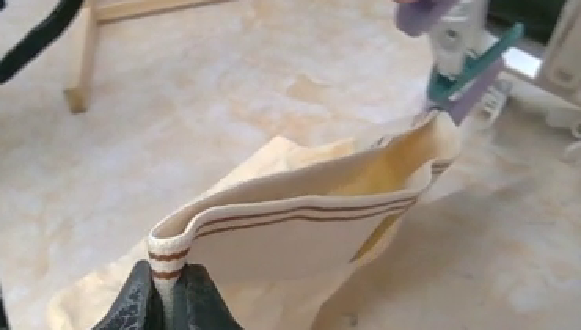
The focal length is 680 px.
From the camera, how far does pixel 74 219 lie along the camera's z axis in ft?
1.371

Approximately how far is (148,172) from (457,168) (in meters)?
0.195

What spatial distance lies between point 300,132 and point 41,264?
0.190 metres

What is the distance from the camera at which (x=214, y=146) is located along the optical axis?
18.12 inches

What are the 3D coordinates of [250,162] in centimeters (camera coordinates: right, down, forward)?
(-2.7, -0.1, 44.3)

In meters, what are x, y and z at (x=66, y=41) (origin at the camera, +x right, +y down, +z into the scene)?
(-0.198, -0.109, 0.583)

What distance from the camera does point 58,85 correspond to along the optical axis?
0.532m

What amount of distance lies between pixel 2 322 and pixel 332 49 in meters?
0.313

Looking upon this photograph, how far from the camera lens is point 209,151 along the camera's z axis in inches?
17.98

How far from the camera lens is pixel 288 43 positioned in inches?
21.57

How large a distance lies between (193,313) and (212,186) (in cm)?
32.5

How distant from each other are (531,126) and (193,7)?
30.6 centimetres

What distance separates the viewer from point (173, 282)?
5.08 inches

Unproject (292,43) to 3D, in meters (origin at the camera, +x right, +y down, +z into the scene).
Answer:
(0.000, -0.096, 0.547)

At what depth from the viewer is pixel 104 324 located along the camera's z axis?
10.2 cm

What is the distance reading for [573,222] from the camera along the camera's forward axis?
0.388 metres

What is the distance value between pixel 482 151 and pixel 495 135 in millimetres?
16

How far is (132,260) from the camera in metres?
0.379
